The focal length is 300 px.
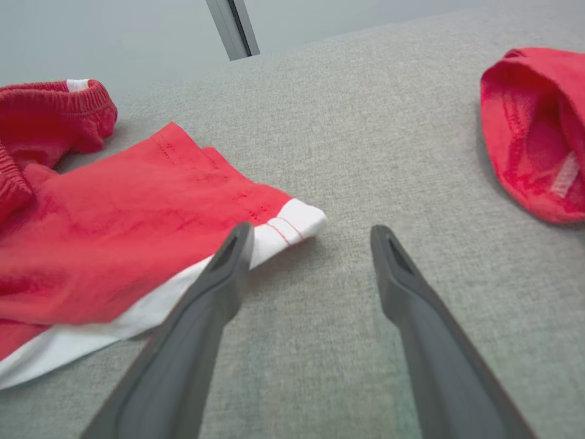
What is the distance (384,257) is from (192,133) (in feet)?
0.598

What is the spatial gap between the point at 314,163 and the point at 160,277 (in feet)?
0.313

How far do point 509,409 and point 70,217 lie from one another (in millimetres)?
190

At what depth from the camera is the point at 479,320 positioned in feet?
0.329

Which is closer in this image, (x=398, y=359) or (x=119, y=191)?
(x=398, y=359)

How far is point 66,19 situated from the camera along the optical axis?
555 mm

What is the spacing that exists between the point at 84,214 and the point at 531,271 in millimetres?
203

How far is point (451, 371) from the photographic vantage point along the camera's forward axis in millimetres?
59

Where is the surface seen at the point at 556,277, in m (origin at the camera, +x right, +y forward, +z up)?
(0.097, 0.102, -0.022)

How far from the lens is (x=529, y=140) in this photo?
12.9 cm

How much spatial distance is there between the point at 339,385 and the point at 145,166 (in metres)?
0.151

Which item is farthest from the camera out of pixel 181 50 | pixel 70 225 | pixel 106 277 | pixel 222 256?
pixel 181 50

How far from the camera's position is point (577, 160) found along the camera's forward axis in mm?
110

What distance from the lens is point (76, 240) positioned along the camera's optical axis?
15.3 cm

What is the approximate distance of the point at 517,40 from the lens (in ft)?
0.709

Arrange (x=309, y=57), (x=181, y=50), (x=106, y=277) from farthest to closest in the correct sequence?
(x=181, y=50)
(x=309, y=57)
(x=106, y=277)

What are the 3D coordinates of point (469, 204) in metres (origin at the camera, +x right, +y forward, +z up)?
(0.079, 0.128, 0.007)

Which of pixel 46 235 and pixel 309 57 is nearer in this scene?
pixel 46 235

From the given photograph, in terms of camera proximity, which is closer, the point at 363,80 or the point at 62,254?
the point at 62,254

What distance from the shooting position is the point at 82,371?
12.8cm

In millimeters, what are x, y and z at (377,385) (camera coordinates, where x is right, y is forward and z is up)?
(28, 97, -55)

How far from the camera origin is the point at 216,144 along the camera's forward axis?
0.671ft
